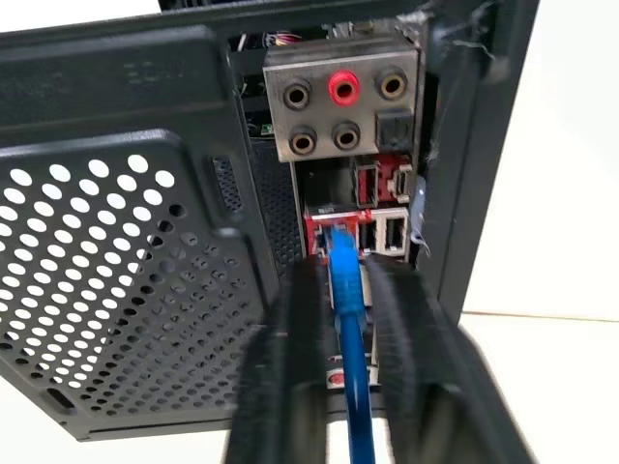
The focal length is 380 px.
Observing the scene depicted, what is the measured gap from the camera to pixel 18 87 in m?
0.090

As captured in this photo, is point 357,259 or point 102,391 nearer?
point 357,259

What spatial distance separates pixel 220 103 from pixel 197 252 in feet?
0.169

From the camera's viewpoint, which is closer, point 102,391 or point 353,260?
point 353,260

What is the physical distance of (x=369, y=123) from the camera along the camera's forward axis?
0.104 metres

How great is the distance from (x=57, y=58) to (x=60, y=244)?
0.057 m

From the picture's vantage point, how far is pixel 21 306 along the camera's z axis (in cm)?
13.4

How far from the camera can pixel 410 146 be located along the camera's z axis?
10.8cm

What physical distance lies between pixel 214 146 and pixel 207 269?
0.046 m

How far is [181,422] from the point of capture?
19.4 cm

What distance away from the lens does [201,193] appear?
4.45 inches

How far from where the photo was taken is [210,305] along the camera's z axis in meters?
0.144

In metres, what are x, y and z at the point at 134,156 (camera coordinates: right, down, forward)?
(-0.046, -0.021, 0.102)

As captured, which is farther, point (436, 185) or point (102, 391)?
point (102, 391)

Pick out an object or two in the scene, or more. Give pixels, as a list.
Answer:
- blue ethernet cable (347, 319)

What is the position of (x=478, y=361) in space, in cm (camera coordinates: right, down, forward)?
(2.9, 2.2, 6.4)

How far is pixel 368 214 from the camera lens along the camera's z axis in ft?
0.397

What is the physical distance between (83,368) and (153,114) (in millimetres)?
122
